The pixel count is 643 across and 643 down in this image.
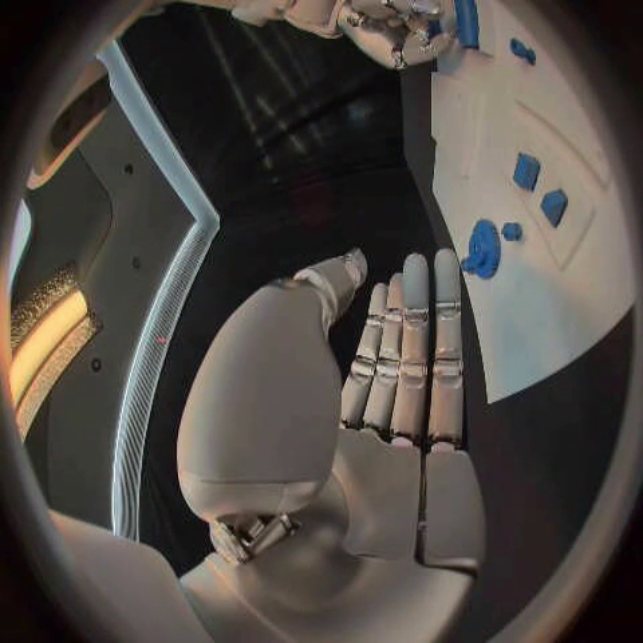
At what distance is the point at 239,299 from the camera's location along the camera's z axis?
0.939 meters

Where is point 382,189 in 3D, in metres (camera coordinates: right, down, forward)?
(0.344, -0.616, 0.927)

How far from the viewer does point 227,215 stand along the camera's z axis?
58.03 inches

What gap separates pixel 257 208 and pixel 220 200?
20.37 inches

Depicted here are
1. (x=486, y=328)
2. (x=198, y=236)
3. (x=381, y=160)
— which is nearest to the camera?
(x=486, y=328)

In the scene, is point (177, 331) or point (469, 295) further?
point (177, 331)

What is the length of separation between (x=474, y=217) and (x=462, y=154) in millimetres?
80

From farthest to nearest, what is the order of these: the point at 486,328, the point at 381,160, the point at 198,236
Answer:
the point at 198,236 > the point at 381,160 > the point at 486,328

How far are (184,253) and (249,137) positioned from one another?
879 mm

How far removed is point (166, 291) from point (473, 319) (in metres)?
1.623

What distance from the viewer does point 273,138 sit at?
39.31 inches

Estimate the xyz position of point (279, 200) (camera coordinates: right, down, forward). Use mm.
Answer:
(-323, -718, 1216)

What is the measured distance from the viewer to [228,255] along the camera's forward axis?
1166mm

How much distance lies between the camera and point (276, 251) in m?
0.990

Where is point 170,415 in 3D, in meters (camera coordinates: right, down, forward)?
(-0.918, 0.454, 0.821)

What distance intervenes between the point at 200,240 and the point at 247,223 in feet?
1.553

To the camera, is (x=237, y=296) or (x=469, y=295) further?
(x=237, y=296)

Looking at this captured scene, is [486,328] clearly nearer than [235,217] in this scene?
Yes

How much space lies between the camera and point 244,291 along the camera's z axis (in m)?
0.954

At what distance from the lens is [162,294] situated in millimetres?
1026

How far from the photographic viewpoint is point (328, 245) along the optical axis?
34.48 inches

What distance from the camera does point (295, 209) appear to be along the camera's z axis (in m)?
1.094

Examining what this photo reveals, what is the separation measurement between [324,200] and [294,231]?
0.837 ft
